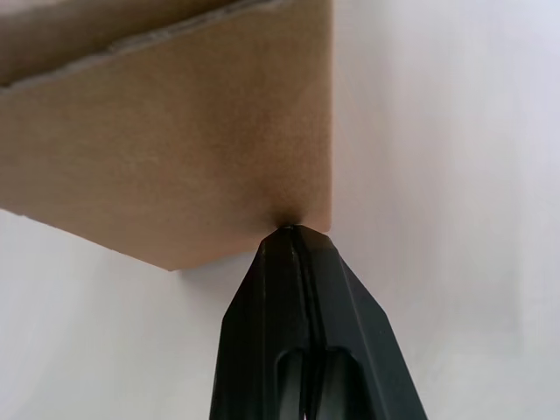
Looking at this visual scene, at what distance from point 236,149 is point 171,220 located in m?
0.028

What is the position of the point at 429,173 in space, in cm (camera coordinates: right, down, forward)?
(5.2, -1.2, 11.7)

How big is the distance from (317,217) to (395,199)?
0.036 metres

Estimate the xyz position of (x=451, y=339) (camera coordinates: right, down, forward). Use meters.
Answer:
(0.051, 0.037, 0.100)

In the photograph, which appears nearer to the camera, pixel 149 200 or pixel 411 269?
pixel 149 200

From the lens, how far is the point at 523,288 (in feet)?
0.334

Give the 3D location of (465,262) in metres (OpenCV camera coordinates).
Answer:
(0.059, 0.016, 0.106)

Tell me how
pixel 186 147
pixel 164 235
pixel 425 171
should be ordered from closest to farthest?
pixel 186 147 < pixel 164 235 < pixel 425 171

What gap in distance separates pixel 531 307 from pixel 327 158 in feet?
0.265

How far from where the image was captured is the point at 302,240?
75mm

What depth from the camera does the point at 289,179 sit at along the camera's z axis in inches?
2.81

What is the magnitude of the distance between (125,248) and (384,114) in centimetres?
9.8

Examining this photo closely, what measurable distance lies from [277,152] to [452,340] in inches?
3.12

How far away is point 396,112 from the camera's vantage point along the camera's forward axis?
0.126 m

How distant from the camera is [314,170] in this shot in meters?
0.071

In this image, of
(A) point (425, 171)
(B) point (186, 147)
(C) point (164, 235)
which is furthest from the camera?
(A) point (425, 171)

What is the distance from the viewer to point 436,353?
9.9cm

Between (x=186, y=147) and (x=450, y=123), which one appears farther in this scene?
(x=450, y=123)

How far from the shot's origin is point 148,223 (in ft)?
0.250

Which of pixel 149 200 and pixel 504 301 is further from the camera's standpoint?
pixel 504 301

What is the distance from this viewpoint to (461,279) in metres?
0.105

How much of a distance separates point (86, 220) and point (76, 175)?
0.050ft

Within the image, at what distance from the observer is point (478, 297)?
103 millimetres
